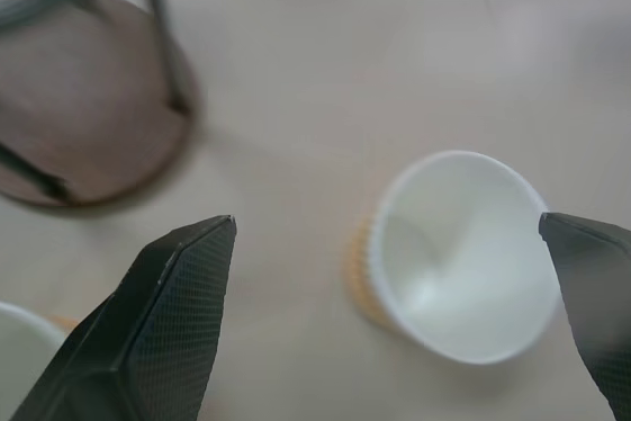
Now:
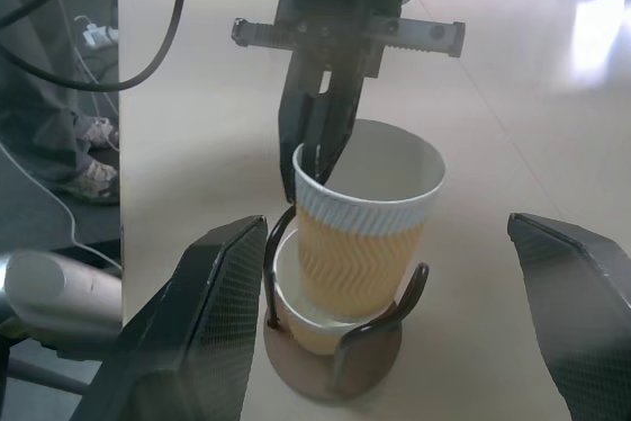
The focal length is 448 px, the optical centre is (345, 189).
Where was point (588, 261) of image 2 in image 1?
on the gripper
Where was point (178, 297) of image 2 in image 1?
on the gripper
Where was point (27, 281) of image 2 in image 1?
out of view
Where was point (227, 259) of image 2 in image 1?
on the gripper
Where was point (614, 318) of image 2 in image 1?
on the gripper
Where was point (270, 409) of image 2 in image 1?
out of view
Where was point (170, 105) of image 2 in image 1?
out of view
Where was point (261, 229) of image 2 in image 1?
on the gripper
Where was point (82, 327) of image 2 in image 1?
out of view
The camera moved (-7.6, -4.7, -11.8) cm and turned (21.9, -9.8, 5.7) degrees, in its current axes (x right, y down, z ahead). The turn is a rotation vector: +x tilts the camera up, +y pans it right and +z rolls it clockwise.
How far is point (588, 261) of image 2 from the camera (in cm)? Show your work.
In image 1: it moves with the camera, so can't triangulate
Depth by eye ≈ 7.3 cm
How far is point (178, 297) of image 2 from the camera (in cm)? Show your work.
In image 1: it moves with the camera, so can't triangulate
Depth by eye ≈ 6.7 cm
